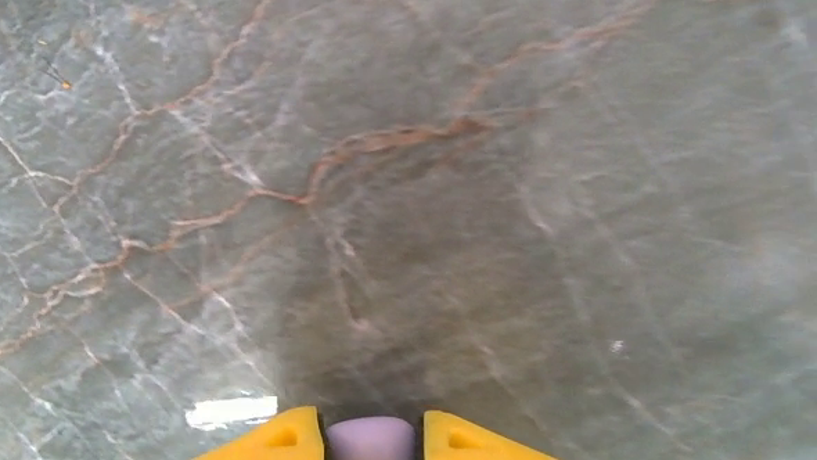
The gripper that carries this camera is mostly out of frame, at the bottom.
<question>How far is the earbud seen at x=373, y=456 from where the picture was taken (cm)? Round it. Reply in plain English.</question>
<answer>About 9cm.</answer>
